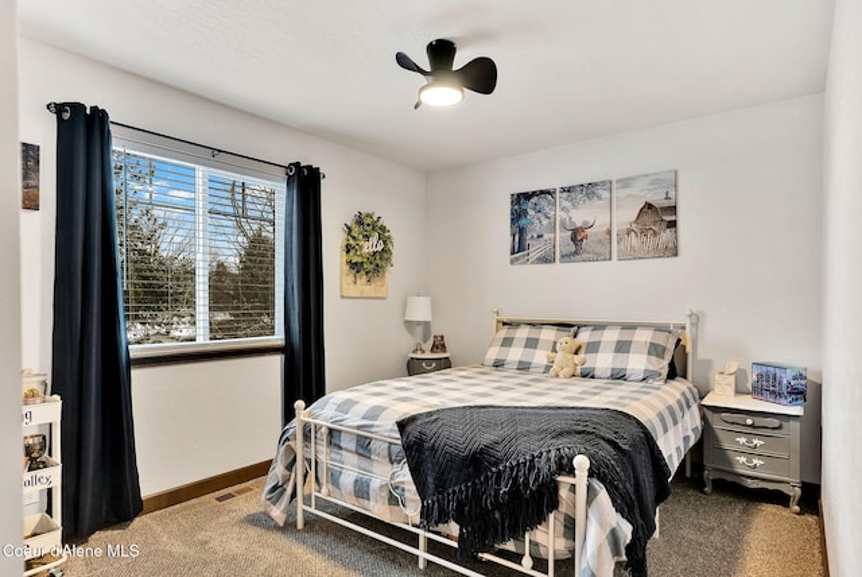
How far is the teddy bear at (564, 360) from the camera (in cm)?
352.9
